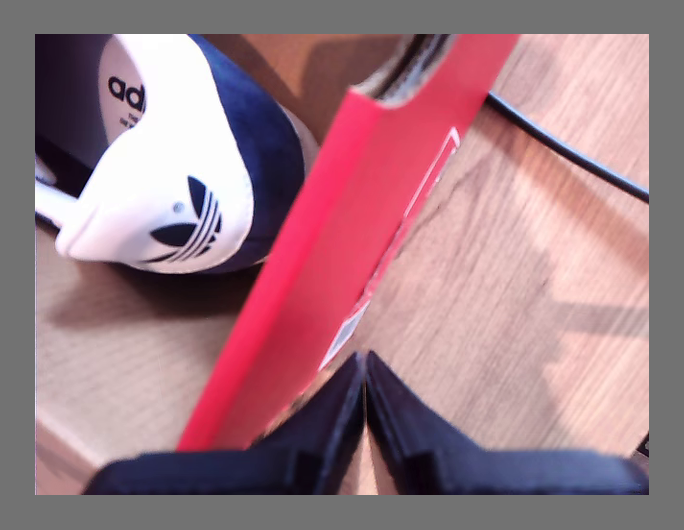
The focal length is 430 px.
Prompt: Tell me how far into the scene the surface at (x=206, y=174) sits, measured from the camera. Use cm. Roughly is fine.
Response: 10

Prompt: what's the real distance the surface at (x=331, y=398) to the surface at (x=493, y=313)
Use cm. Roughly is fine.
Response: 9

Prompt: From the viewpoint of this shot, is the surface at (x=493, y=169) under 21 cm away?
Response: yes

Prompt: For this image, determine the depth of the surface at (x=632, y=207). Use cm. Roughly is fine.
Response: 15

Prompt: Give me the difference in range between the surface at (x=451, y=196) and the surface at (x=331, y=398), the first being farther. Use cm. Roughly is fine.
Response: 7

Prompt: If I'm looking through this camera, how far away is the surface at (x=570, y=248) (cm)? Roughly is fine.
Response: 16

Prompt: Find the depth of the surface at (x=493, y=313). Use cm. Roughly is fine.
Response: 17

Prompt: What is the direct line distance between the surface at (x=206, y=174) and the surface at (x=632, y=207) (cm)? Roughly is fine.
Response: 14

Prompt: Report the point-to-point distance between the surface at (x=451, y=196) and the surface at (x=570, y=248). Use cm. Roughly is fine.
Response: 5

